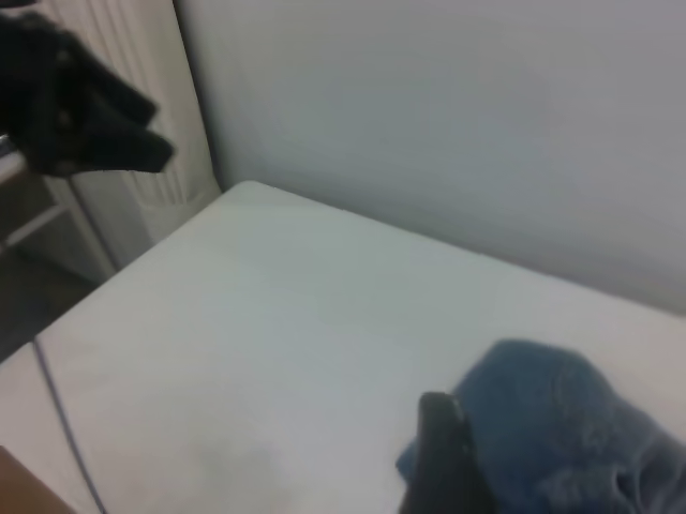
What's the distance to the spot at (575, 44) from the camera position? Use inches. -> The depth is 29.4 in.
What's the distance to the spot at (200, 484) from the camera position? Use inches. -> The depth is 28.3 in.
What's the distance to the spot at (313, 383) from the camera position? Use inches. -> The depth is 31.4 in.
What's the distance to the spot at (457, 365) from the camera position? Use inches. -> The depth is 32.0 in.
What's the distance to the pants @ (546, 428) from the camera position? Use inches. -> The depth is 25.8 in.
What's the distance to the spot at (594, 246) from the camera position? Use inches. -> The depth is 36.0 in.
